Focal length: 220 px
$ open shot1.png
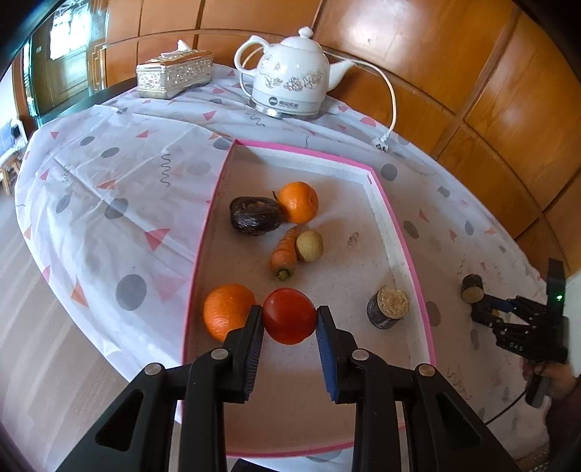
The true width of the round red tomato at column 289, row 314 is 1.0 inches.
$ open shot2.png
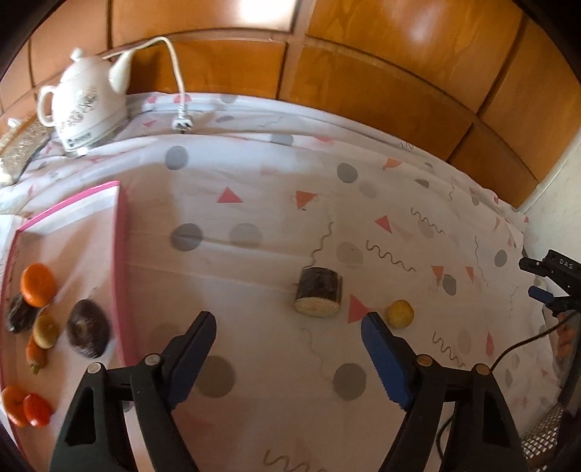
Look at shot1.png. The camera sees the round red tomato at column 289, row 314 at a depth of 4.0 inches.
